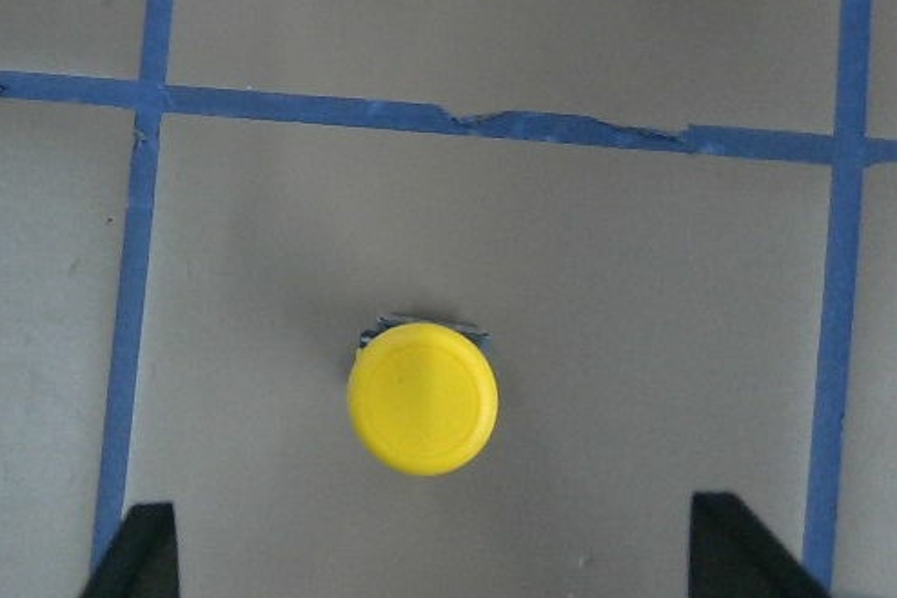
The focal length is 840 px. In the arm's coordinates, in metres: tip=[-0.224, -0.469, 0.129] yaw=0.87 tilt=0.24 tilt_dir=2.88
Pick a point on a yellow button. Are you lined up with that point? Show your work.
Yellow button: at (423, 393)
Spot straight below the gripper: (438, 440)
Gap right in the picture ~ -0.004 m
Gap up in the picture ~ 0.014 m
Picture right, in the arm's axes = (cos(yaw), sin(yaw)) = (cos(0.87), sin(0.87)) = (0.645, 0.764)
Picture up, in the arm's axes = (-sin(yaw), cos(yaw)) = (-0.764, 0.645)
Move = gap right * picture right + gap up * picture up = -0.004 * (0.645, 0.764) + 0.014 * (-0.764, 0.645) = (-0.013, 0.006) m
Target = tip + move = (-0.224, -0.469) + (-0.013, 0.006) = (-0.237, -0.463) m
Length of the move = sqrt((-0.013)**2 + 0.006**2) = 0.014 m
Lined up (within 0.02 m)? 0.014 < 0.02, so yes
